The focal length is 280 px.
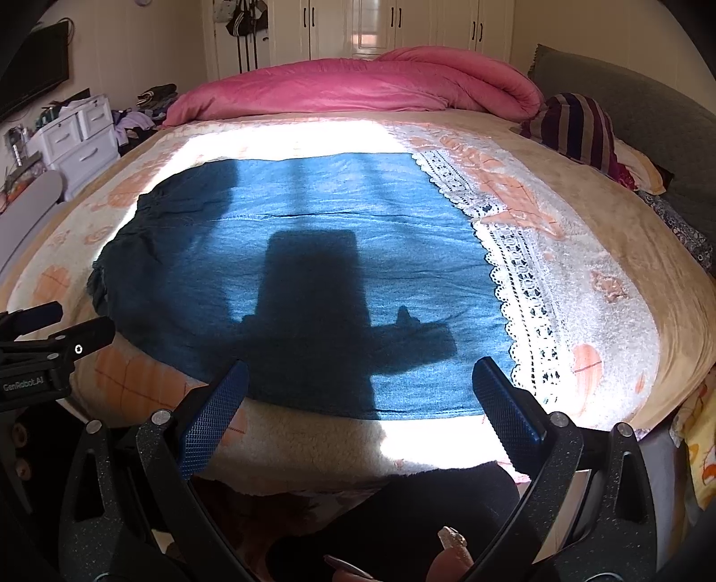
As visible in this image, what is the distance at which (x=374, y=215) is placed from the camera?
29.2cm

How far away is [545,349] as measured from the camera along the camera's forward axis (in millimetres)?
180

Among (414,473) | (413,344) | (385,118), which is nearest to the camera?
(414,473)

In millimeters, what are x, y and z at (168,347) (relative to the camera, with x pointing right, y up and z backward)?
(-151, -49, -177)

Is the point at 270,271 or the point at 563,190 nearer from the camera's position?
the point at 270,271

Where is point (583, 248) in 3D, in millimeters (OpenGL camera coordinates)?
(308, 51, -282)

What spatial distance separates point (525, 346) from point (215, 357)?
0.771 ft

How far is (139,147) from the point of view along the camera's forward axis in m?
0.658

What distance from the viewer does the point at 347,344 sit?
0.186m

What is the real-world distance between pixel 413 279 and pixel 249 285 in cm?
13.8

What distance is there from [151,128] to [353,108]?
1.508 metres

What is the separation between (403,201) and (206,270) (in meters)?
0.236

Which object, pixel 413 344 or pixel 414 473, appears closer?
pixel 414 473

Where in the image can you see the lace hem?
(515,278)

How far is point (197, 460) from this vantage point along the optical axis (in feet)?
0.198

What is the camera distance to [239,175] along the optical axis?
0.358m

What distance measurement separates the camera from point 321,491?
0.135m

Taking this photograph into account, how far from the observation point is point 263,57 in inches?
87.35
